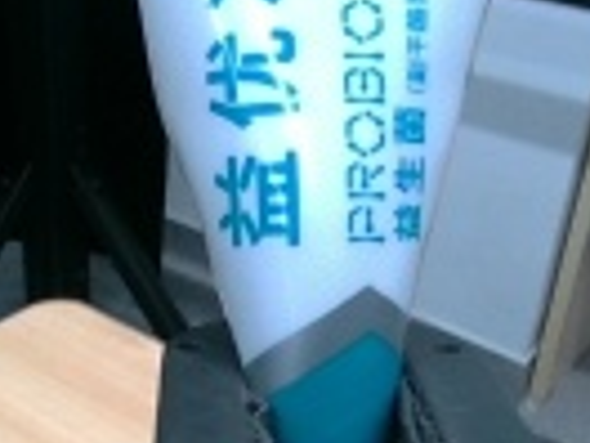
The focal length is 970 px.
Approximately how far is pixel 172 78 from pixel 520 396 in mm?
1526

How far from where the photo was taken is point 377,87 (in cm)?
8.7

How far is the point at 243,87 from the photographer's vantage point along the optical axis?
0.087 metres

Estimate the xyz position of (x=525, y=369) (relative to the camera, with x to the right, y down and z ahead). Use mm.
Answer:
(358, 233, 1529)

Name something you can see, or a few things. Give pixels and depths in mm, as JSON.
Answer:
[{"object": "toothpaste tube", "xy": [332, 140], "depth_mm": 87}]

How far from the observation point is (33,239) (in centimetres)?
151.3

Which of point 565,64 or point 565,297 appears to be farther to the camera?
point 565,297

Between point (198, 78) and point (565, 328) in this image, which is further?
point (565, 328)

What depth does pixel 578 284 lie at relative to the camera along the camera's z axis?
1.481m

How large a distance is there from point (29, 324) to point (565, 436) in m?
1.100

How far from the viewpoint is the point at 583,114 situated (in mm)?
1336

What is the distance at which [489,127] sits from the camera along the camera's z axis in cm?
141.5

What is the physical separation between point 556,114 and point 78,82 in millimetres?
668

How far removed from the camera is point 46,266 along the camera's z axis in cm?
153.1

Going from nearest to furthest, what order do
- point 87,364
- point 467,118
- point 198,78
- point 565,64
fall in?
point 198,78, point 87,364, point 565,64, point 467,118

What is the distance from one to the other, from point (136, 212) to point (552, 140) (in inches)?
28.00

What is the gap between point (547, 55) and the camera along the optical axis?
1.331 m

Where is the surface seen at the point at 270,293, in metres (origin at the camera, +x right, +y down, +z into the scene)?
(-0.002, 0.007, 0.089)
